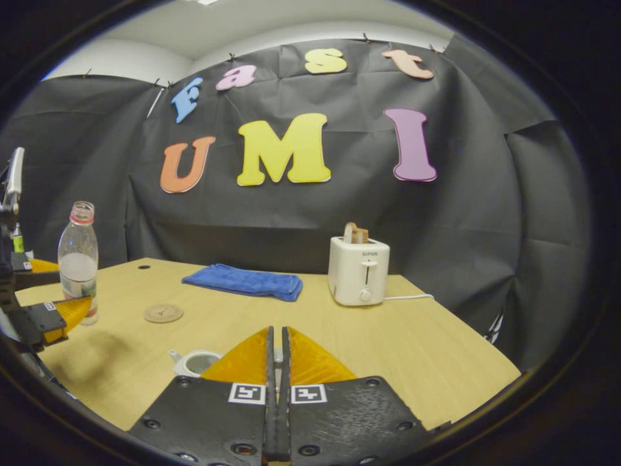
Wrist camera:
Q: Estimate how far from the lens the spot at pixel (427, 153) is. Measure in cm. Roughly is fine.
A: About 56cm from the camera.
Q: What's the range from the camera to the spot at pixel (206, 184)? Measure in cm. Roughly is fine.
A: Roughly 77cm.
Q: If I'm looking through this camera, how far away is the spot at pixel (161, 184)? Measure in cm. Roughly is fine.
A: It's about 81cm away.
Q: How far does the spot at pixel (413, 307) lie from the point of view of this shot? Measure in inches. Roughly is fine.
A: Roughly 17in from the viewpoint.
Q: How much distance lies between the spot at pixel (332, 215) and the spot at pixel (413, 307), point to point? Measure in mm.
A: About 408mm apart.
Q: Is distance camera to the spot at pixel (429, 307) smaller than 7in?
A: no
